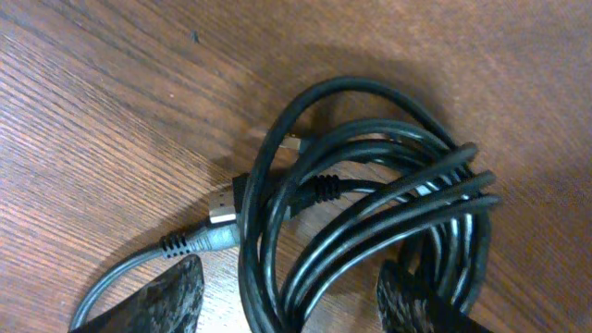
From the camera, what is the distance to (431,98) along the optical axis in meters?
0.136

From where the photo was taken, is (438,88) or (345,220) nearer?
(345,220)

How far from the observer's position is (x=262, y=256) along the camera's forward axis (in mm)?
103

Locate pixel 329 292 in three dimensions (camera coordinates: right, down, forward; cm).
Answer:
(1.7, 6.4, 15.2)

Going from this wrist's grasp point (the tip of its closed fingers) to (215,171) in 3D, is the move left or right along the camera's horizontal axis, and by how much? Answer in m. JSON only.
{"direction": "left", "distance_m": 0.032}

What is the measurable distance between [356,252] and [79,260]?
4.39 inches

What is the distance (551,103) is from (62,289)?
243 mm

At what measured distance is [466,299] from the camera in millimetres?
128

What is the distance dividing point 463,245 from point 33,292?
177 mm

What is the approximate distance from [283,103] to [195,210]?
0.058 meters

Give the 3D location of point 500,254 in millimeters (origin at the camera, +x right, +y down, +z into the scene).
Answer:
(118, 51, 172)

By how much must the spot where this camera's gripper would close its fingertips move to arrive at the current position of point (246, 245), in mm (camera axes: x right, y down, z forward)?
(-16, -7, 5)

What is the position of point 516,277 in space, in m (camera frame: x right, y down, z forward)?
(0.133, 0.067, 0.180)

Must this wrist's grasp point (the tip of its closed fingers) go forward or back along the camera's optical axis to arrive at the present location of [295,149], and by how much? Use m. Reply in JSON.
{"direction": "forward", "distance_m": 0.023}

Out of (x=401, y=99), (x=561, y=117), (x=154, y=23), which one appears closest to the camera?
(x=154, y=23)

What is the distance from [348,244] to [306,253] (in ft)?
0.051

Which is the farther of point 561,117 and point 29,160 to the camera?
point 561,117

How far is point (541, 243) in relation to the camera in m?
0.177

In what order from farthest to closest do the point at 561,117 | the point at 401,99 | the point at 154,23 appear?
1. the point at 561,117
2. the point at 401,99
3. the point at 154,23

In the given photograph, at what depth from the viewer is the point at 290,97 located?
0.122 m

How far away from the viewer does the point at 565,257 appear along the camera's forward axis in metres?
0.185

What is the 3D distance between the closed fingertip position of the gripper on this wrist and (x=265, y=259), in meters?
0.013

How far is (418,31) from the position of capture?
0.127 meters

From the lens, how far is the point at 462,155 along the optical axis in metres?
0.110

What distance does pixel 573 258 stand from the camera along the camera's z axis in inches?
7.35

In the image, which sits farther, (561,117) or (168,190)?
(561,117)
